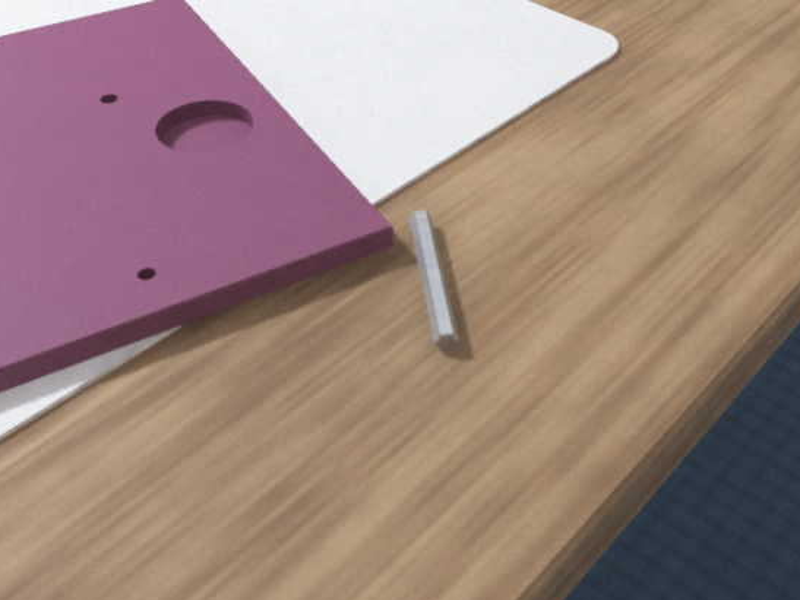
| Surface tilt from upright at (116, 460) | 90 deg |
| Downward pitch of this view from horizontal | 42 deg |
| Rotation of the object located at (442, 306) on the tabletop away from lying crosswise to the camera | 83 deg |
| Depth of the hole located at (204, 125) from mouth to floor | 0.7 centimetres |
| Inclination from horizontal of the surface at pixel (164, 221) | 0 deg |
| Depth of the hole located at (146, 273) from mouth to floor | 0.4 centimetres |
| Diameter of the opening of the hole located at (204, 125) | 3.6 centimetres |
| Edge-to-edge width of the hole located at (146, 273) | 0.6 centimetres |
